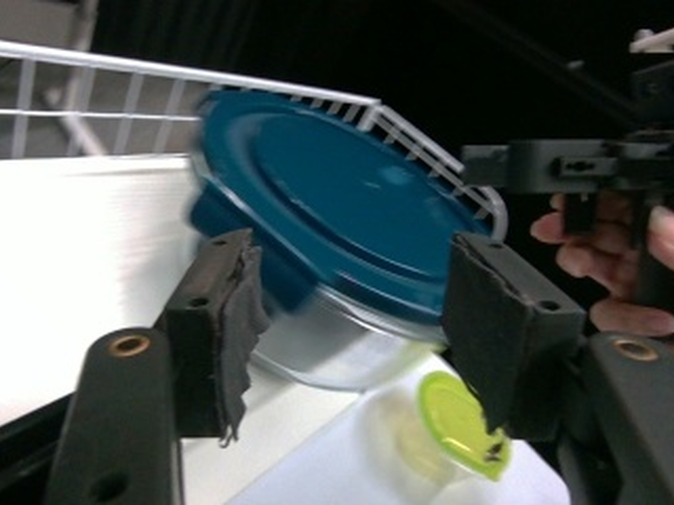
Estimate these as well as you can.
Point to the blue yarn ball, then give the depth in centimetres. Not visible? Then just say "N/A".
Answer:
N/A
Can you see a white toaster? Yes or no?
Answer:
no
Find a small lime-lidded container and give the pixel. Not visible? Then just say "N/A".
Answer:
(x=451, y=428)
